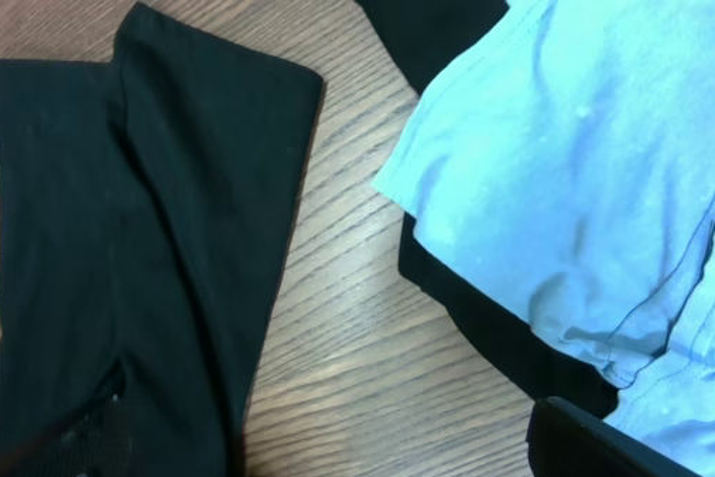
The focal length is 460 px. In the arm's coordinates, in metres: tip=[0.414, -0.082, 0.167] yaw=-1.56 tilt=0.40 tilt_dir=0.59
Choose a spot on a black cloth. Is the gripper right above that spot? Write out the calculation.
Black cloth: at (427, 30)
Where the gripper would land: (397, 284)
Offset right in the picture ≈ 0.014 m
Offset up in the picture ≈ 0.133 m
Picture right, in the arm's axes = (cos(yaw), sin(yaw)) = (cos(-1.56), sin(-1.56)) = (0.011, -1.000)
Picture up, in the arm's axes = (-sin(yaw), cos(yaw)) = (1.000, 0.011)
Move = offset right × picture right + offset up × picture up = 0.014 × (0.011, -1.000) + 0.133 × (1.000, 0.011) = (0.133, -0.013) m
Goal = tip + move = (0.414, -0.082) + (0.133, -0.013) = (0.547, -0.095) m
Length of the move = √(0.133² + (-0.013)²) = 0.134 m
Lined up (within 0.02 m)? 0.134 ≥ 0.02, so no
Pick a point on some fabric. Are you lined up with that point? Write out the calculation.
Fabric: at (154, 140)
Where the gripper would land: (397, 284)
Offset right in the picture ≈ -0.152 m
Offset up in the picture ≈ 0.085 m
Picture right, in the arm's axes = (cos(yaw), sin(yaw)) = (cos(-1.56), sin(-1.56)) = (0.011, -1.000)
Picture up, in the arm's axes = (-sin(yaw), cos(yaw)) = (1.000, 0.011)
Move = offset right × picture right + offset up × picture up = -0.152 × (0.011, -1.000) + 0.085 × (1.000, 0.011) = (0.083, 0.153) m
Goal = tip + move = (0.414, -0.082) + (0.083, 0.153) = (0.497, 0.071) m
Length of the move = √(0.083² + 0.153²) = 0.174 m
Lined up (within 0.02 m)? 0.174 ≥ 0.02, so no
